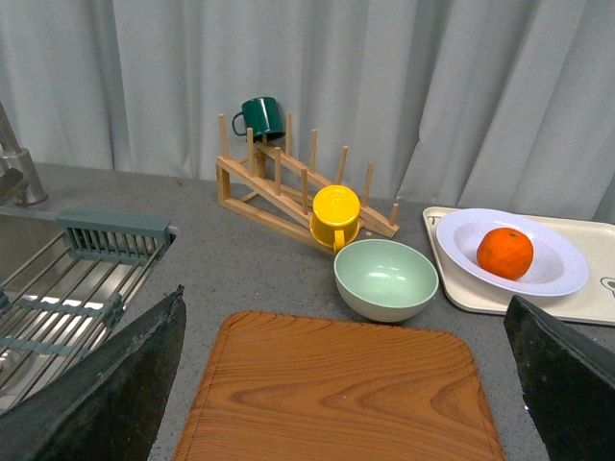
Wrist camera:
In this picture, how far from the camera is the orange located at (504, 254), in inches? 21.7 in
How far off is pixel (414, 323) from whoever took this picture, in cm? 50.9 cm
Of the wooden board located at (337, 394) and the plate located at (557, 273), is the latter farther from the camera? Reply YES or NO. YES
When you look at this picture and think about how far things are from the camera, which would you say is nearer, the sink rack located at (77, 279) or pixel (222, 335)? Pixel (222, 335)
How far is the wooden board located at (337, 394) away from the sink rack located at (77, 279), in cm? 49.4 cm
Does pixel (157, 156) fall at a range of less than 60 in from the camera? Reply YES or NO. YES
